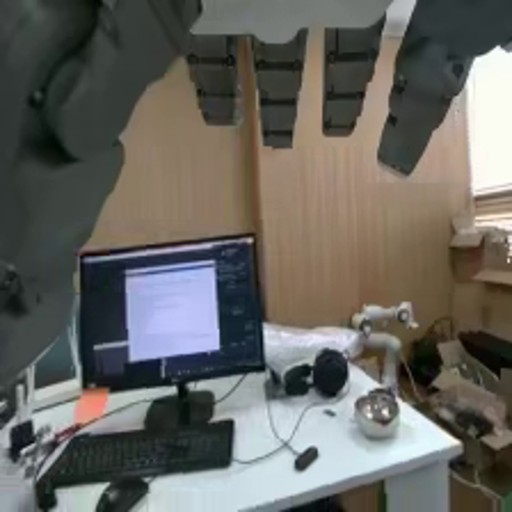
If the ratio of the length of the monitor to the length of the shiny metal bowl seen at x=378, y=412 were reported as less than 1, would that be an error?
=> Yes
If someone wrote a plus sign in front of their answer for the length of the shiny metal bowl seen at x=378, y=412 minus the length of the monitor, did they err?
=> Yes
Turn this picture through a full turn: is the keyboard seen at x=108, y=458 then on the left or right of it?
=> Left
